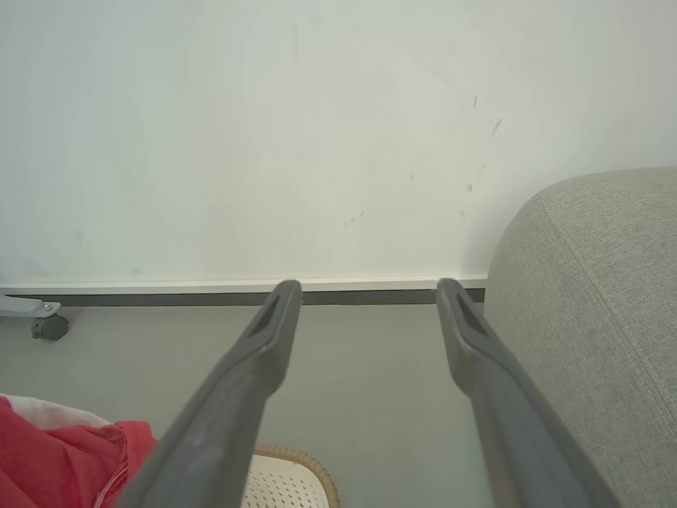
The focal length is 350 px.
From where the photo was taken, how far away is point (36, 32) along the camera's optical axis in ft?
1.76

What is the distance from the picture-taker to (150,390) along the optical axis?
0.65 meters

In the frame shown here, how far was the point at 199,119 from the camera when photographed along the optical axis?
22.18 inches

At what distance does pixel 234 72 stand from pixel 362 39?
0.610 feet

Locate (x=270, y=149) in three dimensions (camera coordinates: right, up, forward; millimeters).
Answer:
(-105, 164, 568)

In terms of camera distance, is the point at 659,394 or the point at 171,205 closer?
the point at 659,394

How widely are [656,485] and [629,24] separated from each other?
1.634 feet

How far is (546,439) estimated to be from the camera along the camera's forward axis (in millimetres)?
54

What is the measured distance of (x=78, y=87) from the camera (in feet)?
1.88

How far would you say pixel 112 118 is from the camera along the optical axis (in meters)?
0.59

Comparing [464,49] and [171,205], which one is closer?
[464,49]

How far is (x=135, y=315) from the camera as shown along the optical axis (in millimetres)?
827

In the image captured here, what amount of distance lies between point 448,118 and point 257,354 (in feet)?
1.60

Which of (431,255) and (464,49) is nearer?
(464,49)

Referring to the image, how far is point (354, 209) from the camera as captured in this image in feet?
1.97

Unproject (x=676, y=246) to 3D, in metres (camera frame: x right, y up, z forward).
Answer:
(0.254, 0.007, 0.224)

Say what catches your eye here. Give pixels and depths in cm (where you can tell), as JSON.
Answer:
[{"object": "sofa seat", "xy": [671, 296], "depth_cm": 19.8}, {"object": "red garment", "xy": [13, 452]}]

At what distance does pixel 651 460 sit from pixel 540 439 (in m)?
0.19
